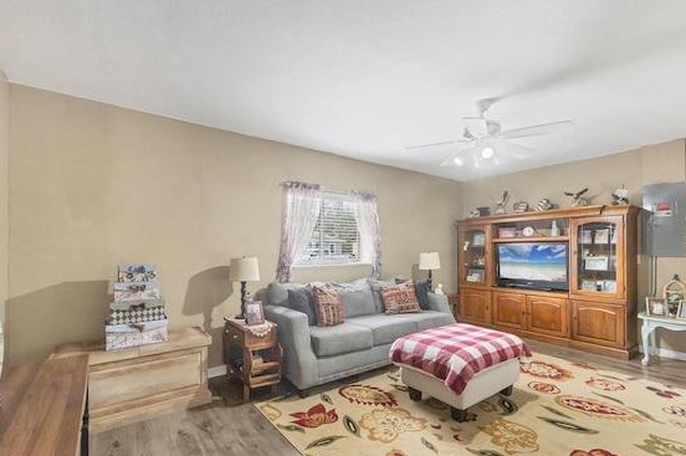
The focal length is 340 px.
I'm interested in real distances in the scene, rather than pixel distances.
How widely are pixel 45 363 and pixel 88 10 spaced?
1832mm

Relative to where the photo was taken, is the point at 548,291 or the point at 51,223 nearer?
the point at 51,223

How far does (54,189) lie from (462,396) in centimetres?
359

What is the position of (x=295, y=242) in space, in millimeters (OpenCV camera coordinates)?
(-577, 184, 4028)

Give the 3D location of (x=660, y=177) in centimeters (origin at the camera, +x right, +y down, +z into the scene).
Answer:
(378, -60, 422)

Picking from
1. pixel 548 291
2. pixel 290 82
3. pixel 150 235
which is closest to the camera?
pixel 290 82

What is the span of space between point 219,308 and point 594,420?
3.35 m

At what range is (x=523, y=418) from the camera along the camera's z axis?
2.60 m

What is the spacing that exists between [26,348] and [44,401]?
6.23ft

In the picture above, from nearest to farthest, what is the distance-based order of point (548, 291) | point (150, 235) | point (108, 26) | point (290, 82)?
point (108, 26)
point (290, 82)
point (150, 235)
point (548, 291)

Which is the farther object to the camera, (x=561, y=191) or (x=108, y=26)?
(x=561, y=191)

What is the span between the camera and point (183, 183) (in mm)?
3283

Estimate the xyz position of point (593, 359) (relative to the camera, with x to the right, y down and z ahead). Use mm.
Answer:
(2931, 1553, 4039)

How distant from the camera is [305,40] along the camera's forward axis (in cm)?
208

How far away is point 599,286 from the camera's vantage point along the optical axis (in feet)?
14.4

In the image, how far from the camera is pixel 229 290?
138 inches

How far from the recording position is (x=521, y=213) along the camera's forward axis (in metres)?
5.10

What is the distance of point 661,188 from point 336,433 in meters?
4.67

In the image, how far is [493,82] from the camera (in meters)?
2.64

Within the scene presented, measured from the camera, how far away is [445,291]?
234 inches

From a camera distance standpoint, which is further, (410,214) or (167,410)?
(410,214)

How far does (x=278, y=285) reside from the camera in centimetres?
363
